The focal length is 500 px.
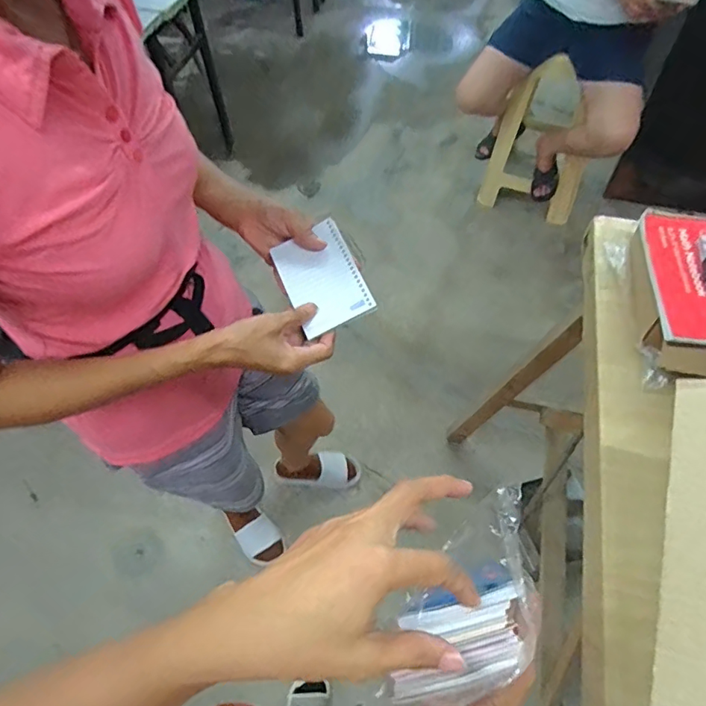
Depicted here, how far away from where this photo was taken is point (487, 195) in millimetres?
2351

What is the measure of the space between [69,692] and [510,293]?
191.3 centimetres

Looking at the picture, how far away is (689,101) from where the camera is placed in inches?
79.47

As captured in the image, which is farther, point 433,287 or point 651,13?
point 433,287

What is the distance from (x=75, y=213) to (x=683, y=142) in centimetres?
245.9

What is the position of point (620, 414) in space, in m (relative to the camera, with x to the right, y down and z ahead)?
(0.353, 0.081, 0.659)

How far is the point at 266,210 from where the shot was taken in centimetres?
60.1

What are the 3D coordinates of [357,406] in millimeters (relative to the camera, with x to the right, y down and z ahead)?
(15, 191, 1797)

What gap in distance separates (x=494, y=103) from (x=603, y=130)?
48.1 cm

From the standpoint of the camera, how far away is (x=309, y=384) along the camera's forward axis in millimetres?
970

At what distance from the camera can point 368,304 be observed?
534 mm

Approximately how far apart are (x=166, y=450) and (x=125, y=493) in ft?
5.699

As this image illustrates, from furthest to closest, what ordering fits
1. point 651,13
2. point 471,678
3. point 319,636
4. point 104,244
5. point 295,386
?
1. point 651,13
2. point 295,386
3. point 104,244
4. point 471,678
5. point 319,636

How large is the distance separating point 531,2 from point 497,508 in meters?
1.711

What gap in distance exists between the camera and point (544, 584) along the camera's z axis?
118.8 cm

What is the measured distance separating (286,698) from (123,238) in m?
1.224

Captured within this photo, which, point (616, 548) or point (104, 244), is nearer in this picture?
point (104, 244)

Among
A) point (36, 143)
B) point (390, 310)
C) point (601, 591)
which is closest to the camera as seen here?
point (36, 143)

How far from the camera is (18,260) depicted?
41.1cm

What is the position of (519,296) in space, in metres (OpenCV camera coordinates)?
(0.656, -0.221, 1.977)

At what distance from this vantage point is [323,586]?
0.822 feet

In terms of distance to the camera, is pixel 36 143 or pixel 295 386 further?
pixel 295 386

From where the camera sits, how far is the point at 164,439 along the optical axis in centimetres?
67.9
